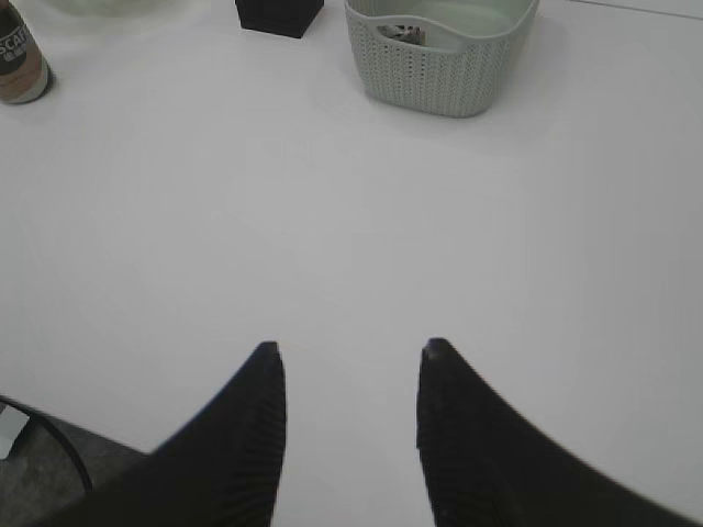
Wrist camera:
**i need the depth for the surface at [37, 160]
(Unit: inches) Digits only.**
19.1

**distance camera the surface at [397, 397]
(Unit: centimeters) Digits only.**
34.4

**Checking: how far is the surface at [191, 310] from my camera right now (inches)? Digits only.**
15.3

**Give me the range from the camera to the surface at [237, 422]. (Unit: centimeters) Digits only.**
8.4

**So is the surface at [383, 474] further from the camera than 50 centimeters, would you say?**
No

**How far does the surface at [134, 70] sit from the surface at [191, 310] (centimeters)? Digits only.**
29.8

